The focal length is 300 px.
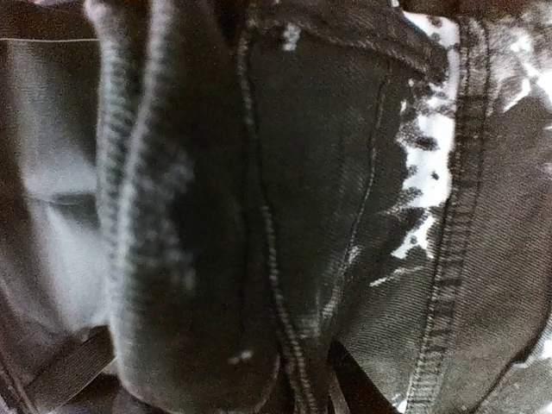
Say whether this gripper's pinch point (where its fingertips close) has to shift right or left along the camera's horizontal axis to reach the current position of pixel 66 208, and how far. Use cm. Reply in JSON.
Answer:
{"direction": "left", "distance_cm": 9.1}

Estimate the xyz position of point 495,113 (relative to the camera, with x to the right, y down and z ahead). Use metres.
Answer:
(0.085, -0.035, 0.085)

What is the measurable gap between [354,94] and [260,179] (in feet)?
0.138

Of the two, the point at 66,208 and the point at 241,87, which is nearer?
the point at 241,87

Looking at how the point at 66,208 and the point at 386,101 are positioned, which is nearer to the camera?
the point at 386,101

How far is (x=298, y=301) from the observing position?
0.096 meters

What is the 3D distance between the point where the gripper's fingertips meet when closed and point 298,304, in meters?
0.021

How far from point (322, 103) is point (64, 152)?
10.8 cm

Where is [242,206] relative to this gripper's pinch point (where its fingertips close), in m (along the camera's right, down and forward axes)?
(-0.009, -0.052, 0.000)

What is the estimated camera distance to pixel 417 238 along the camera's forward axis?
98 millimetres

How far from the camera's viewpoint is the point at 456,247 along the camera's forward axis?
0.096 metres

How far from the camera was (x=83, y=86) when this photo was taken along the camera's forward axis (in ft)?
0.339

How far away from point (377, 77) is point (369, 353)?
0.341ft

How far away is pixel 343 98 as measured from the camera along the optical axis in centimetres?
9.1

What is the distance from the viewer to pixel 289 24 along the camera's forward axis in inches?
3.36

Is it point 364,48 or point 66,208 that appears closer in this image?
point 364,48

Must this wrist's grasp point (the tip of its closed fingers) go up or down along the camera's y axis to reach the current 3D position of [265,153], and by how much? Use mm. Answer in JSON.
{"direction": "up", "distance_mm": 68}

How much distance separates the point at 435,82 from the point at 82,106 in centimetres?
13.9

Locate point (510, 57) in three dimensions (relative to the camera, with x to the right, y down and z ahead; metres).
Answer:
(0.090, -0.056, 0.075)

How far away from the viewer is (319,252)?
9.8 cm

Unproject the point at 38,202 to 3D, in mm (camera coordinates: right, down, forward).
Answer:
(-111, -3, 113)

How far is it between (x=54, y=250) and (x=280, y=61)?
0.422 feet

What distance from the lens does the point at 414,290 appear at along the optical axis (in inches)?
4.02

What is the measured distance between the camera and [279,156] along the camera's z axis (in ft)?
0.305
